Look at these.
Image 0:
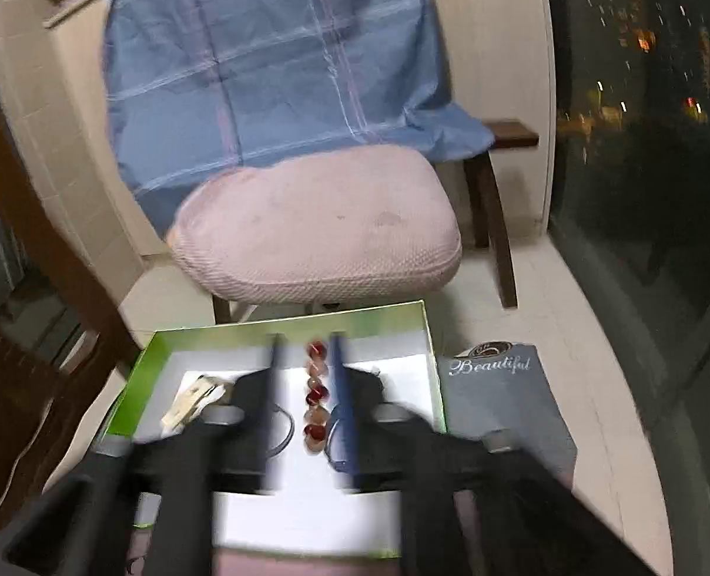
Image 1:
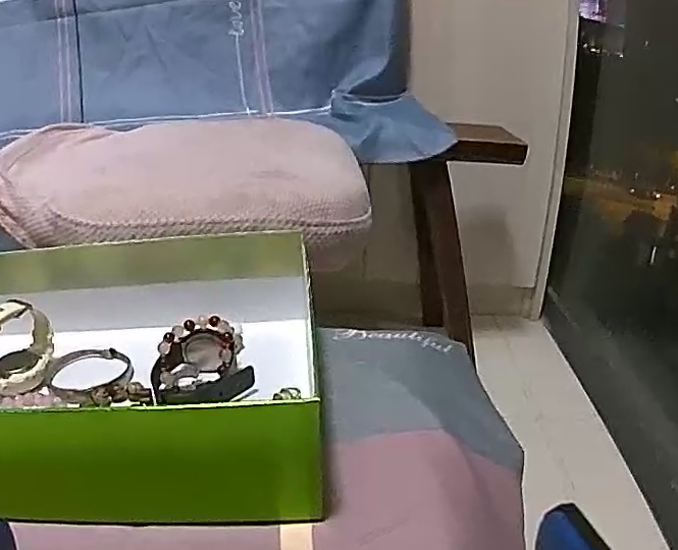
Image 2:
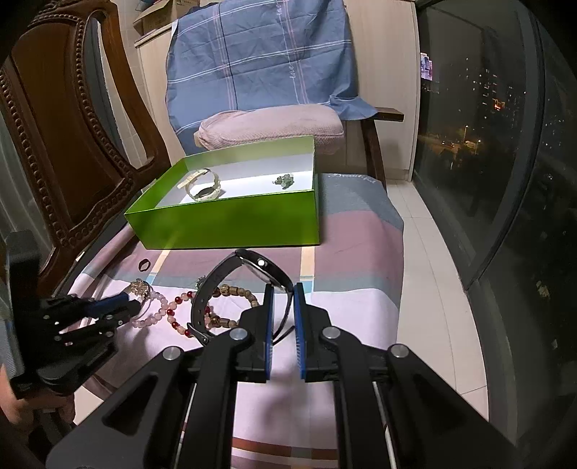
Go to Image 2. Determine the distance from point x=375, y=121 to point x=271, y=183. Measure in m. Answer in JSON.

{"answer_m": 0.888}

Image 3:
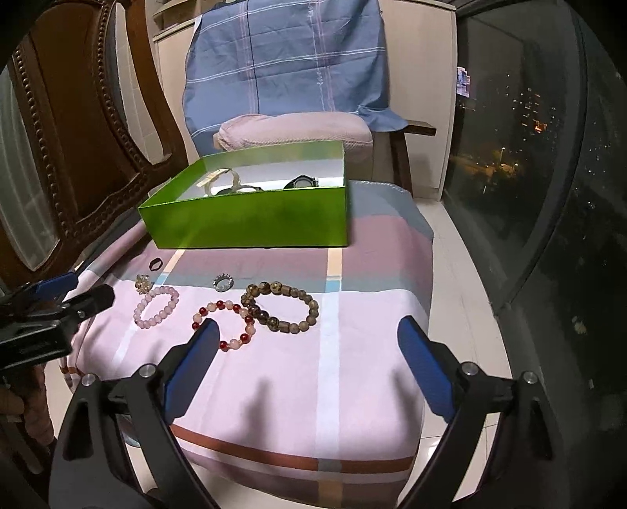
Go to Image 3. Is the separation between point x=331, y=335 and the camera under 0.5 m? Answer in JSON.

{"answer": true}

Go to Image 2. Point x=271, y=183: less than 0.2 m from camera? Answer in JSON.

{"answer": false}

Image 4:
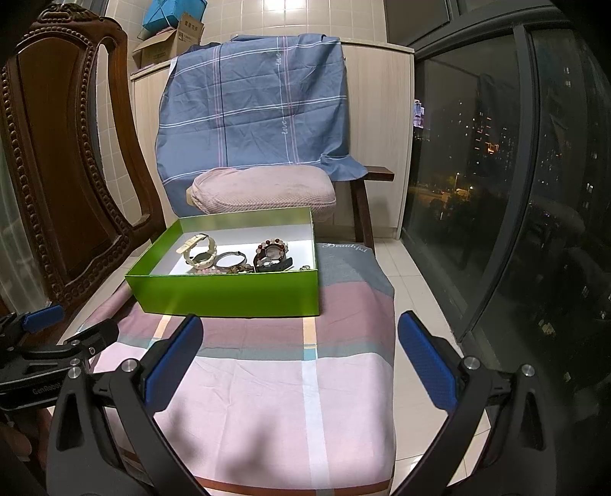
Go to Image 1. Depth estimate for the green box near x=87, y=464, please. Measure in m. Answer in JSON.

{"answer_m": 0.260}

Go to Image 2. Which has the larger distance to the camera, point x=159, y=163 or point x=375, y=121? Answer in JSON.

{"answer": "point x=375, y=121"}

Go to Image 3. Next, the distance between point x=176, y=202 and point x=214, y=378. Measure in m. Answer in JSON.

{"answer_m": 0.201}

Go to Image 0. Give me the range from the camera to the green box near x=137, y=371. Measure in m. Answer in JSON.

{"answer_m": 0.297}

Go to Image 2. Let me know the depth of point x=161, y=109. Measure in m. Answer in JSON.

{"answer_m": 1.054}

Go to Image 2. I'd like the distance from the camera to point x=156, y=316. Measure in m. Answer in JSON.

{"answer_m": 0.210}

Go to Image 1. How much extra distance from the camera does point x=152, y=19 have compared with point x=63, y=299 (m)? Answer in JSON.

{"answer_m": 0.577}

